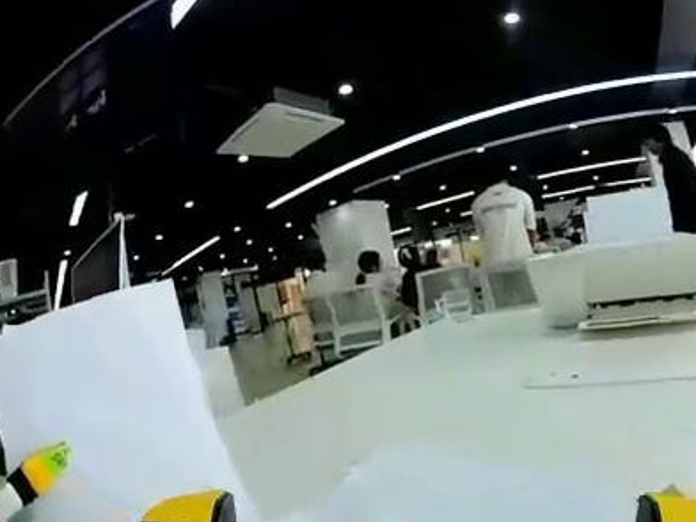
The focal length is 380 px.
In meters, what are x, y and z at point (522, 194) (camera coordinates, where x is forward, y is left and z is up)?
(2.503, -1.241, 0.528)

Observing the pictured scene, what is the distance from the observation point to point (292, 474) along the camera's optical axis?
0.32 metres

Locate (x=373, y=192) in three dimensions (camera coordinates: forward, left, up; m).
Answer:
(6.133, -0.393, 1.132)

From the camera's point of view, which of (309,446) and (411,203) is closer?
(309,446)

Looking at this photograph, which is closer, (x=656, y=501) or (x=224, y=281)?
(x=656, y=501)

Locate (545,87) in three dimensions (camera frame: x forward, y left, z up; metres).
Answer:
(3.549, -2.087, 2.109)

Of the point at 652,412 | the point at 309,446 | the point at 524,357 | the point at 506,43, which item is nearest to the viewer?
the point at 652,412

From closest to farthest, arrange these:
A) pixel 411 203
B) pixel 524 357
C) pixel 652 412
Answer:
1. pixel 652 412
2. pixel 524 357
3. pixel 411 203

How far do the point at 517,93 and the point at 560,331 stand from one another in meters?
4.03

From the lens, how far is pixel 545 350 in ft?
1.68

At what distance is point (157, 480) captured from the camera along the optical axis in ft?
0.74

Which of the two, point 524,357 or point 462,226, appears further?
point 462,226

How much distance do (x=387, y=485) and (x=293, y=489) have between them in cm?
9.0

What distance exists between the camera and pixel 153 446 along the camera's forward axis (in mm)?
239

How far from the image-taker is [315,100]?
3.30m

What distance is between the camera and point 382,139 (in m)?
4.65

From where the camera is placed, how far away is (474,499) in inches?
8.05

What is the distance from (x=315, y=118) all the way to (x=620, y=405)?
339.0cm

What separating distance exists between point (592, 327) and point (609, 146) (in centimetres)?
586.8

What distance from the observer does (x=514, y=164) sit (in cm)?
536.5

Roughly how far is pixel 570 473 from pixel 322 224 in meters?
5.91

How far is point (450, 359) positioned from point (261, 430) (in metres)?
0.34

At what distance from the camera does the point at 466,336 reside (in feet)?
2.52
